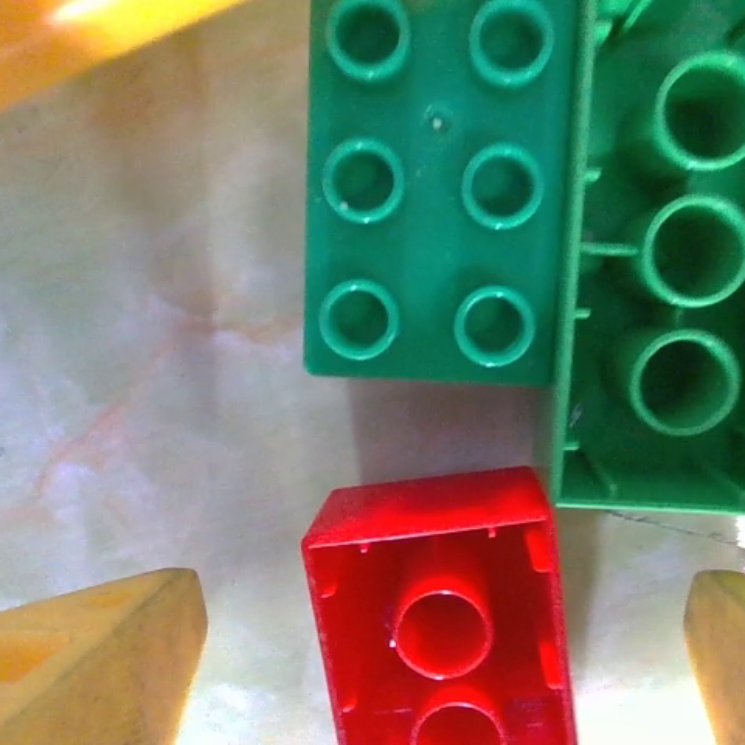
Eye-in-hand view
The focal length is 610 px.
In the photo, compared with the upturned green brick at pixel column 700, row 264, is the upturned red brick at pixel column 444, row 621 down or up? down
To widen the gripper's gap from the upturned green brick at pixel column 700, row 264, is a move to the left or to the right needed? left
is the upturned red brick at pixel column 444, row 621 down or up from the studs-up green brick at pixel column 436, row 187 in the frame down
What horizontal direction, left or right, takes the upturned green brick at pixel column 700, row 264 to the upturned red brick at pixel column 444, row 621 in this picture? left
